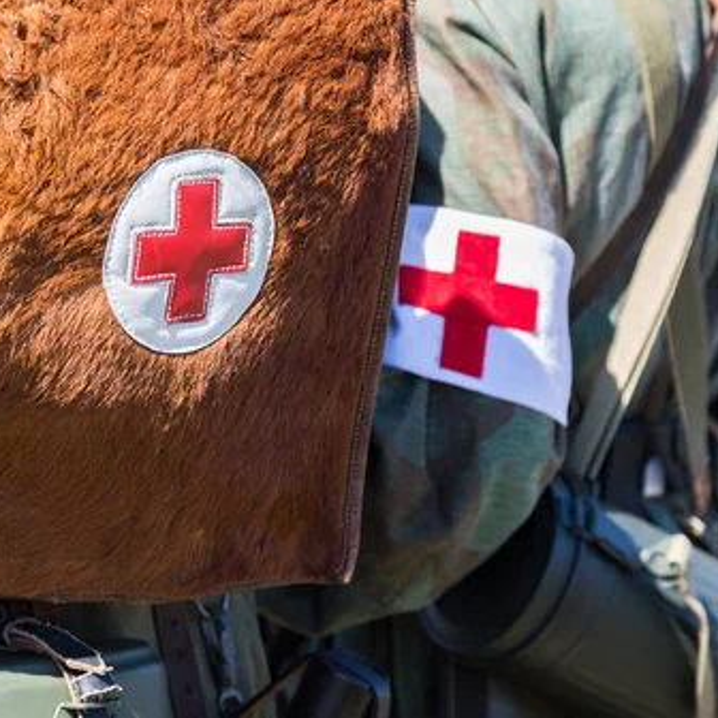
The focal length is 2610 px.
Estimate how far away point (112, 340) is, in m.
1.148
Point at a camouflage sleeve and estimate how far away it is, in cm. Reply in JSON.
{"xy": [501, 159], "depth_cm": 135.7}
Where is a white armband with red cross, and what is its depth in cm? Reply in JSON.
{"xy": [484, 308], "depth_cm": 136.1}
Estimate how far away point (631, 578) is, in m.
1.521
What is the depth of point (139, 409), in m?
1.163
